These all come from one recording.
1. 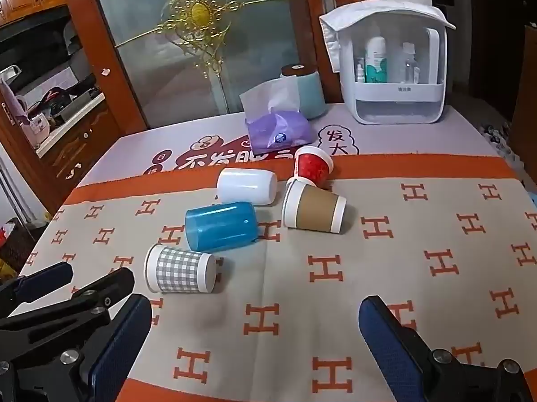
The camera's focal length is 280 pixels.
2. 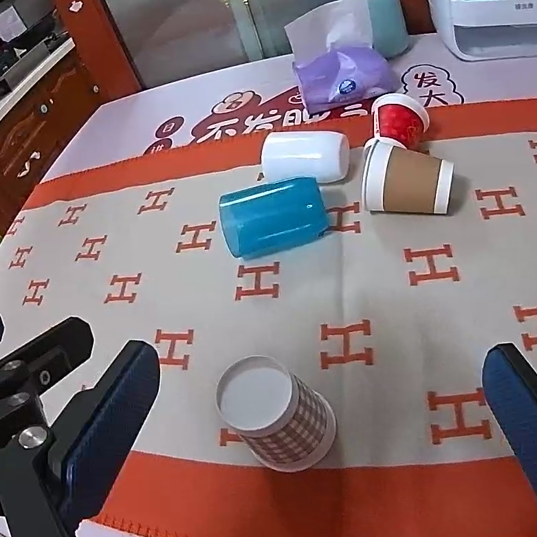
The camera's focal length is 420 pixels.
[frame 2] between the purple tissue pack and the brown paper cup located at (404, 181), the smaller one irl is the brown paper cup.
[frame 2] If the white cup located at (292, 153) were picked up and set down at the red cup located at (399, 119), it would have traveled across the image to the right.
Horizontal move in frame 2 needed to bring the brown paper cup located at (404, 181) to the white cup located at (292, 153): left.
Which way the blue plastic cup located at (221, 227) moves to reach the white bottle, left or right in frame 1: right.
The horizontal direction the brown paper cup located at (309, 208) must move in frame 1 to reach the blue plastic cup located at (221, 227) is left.
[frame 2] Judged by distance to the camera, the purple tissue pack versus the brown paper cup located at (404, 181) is farther.
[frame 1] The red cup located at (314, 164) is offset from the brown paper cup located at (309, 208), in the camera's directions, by 0.9 inches to the right, 3.1 inches up and 2.3 inches forward.
